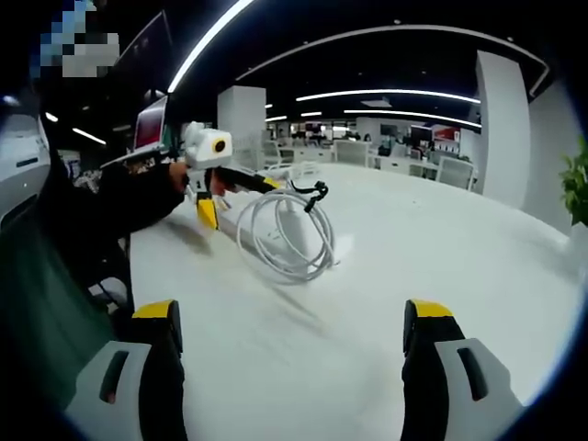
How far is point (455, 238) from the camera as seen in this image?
0.925 ft

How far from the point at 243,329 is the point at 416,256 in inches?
10.04

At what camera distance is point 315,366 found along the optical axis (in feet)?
0.34

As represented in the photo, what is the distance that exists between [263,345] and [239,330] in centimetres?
2.3

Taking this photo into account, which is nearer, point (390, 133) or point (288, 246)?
point (288, 246)

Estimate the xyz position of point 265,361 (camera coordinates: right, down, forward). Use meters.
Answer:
(-0.018, 0.095, 0.104)

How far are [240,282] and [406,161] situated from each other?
2.48 m

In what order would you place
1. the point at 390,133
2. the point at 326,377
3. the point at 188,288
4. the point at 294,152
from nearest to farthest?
the point at 326,377, the point at 188,288, the point at 294,152, the point at 390,133

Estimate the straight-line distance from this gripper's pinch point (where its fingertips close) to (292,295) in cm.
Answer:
5.1

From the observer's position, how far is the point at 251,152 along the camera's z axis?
4755 millimetres

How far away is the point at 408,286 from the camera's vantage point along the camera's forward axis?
18.3 centimetres

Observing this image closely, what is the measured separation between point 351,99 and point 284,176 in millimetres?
5107

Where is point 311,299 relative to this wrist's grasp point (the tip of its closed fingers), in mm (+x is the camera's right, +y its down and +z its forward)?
(7, 19, 41)

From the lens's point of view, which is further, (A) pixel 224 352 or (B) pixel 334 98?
(B) pixel 334 98

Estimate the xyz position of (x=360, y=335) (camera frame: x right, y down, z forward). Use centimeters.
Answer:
(5.4, 9.2, 12.6)

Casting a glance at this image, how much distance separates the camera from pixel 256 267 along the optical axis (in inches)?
8.42

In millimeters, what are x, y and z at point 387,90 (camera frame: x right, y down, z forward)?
(2236, -3039, 3422)

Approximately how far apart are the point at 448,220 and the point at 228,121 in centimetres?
525.0

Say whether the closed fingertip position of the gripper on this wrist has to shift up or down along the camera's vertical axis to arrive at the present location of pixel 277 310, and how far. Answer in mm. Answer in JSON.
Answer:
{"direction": "down", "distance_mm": 23}

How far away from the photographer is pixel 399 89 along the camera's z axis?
321.9 cm

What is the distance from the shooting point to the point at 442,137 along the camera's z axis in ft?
12.82

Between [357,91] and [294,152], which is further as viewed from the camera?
[357,91]

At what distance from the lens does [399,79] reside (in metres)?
2.96

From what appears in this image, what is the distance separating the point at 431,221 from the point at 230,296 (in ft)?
1.35

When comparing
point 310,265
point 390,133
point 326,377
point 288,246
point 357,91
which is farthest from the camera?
point 390,133

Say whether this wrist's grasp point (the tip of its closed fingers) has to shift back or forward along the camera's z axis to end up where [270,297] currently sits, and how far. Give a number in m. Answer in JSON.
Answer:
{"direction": "forward", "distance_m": 0.042}

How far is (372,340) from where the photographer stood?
121mm
